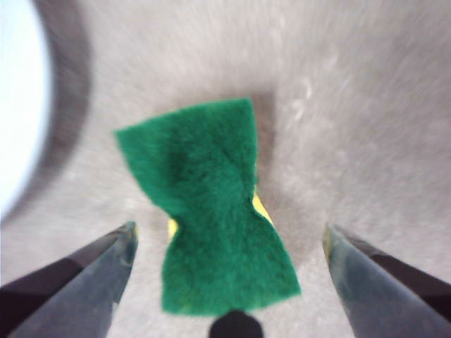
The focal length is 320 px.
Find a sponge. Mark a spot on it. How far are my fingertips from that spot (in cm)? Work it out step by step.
Where the fingertips would meet: at (230, 229), depth ~ 13.4 cm
Sponge: at (212, 212), depth ~ 15.1 cm
Ahead = object depth - fingertip depth = 15.1 - 13.4 = 1.7 cm
Right of the fingertips ~ -0.9 cm
Down from the fingertips ~ -0.5 cm
Straight-line distance = sqrt(ahead**2 + right**2 + down**2) = sqrt(1.7**2 + (-0.9)**2 + (-0.5)**2) = 2.0 cm
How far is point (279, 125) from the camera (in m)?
0.181
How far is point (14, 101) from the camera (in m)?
0.186
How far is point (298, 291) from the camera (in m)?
0.150
